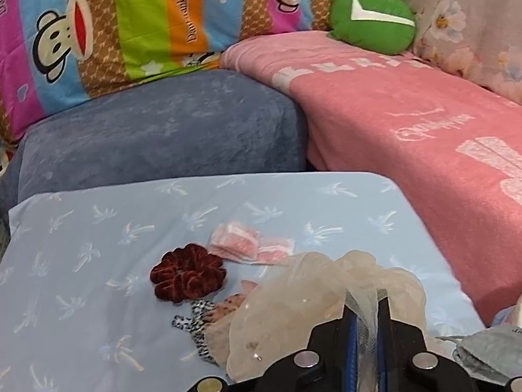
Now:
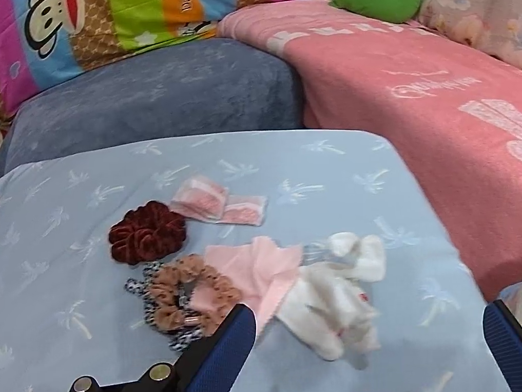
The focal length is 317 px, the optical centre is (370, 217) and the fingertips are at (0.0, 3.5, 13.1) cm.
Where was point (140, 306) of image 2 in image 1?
[191, 341]
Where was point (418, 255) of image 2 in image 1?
[428, 288]
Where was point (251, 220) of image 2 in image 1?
[283, 261]
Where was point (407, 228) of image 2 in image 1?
[417, 265]
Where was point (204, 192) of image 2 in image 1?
[239, 237]
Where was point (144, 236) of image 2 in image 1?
[190, 277]
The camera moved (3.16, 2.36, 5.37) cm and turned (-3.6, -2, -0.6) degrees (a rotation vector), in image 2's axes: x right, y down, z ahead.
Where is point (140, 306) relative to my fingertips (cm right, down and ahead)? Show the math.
Same point in image 1: (191, 341)
Lens distortion: too large to triangulate
Estimated depth ≈ 21.0 cm
Right of the camera ≈ -19.6 cm
Down from the camera ≈ 7.6 cm
Offset = (right, down, depth) - fingertips = (-19.6, 7.6, 21.0) - (0.0, 3.5, 13.1) = (-19.6, 4.1, 7.9) cm
Is that point where the fingertips would close? no
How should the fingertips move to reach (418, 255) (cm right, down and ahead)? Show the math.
Same point in image 1: (428, 288)
Lens distortion: small
Without the rotation = (428, 288) rotated by (3.6, 2, 0.6) degrees = (438, 268)
Disparity in x = 438 - 418 = 20 px
Pixels from centre = 438 - 370 = 68 px
Depth = (focal length * move right - pixels from centre * move ahead) / disparity = (317 * 3.16 - 68 * 5.37) / 20 = (1001.72 - 365.16) / 20 = 636.56 / 20 = 31.8 cm
Right of the camera = (x - centre x) * depth / focal length = (418 - 370) * 31.8 / 317 = 4.8 cm
Down from the camera = (y - centre y) * depth / focal length = (255 - 217) * 31.8 / 317 = 3.8 cm
Offset = (right, down, depth) - fingertips = (4.8, 3.8, 31.8) - (0.0, 3.5, 13.1) = (4.8, 0.3, 18.7) cm
Is that point where the fingertips would close? no
